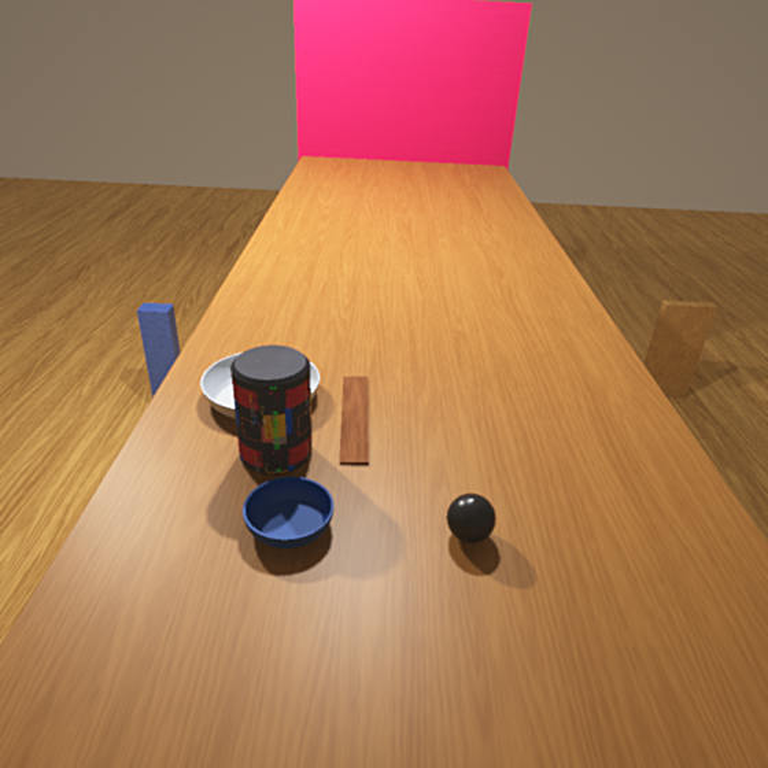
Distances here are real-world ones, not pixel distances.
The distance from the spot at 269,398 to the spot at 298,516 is 11.0 cm.
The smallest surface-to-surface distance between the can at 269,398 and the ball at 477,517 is 15.7 cm.
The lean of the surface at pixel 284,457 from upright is 0 degrees.
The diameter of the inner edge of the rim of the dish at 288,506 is 7.5 cm.
